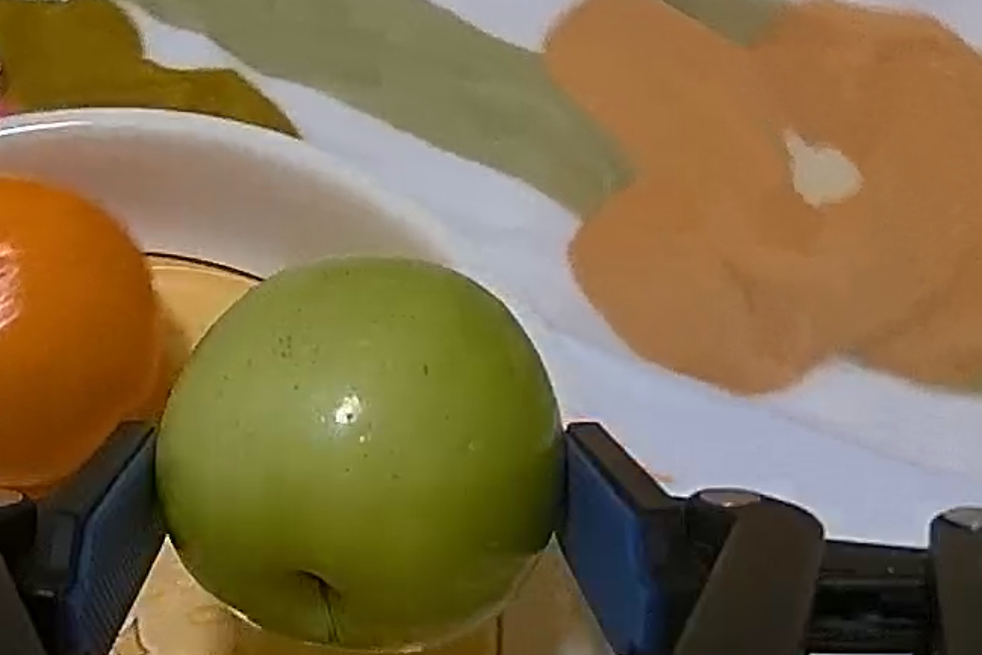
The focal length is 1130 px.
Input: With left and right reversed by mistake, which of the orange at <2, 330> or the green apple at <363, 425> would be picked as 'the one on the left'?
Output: the green apple
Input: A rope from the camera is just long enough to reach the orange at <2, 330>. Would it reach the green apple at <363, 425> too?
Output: yes
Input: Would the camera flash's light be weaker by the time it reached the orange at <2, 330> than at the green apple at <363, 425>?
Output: yes
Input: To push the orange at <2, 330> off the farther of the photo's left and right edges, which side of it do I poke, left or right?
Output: left
